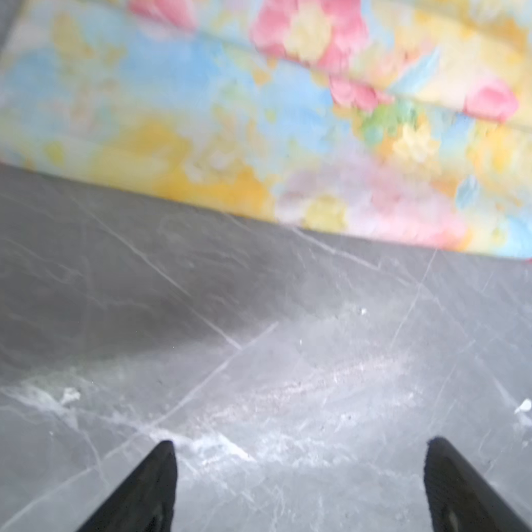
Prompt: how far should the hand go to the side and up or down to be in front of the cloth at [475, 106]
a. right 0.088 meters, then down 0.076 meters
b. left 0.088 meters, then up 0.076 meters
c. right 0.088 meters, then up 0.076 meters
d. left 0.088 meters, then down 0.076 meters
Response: c.

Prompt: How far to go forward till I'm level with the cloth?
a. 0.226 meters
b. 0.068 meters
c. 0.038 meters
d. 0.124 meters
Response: d.

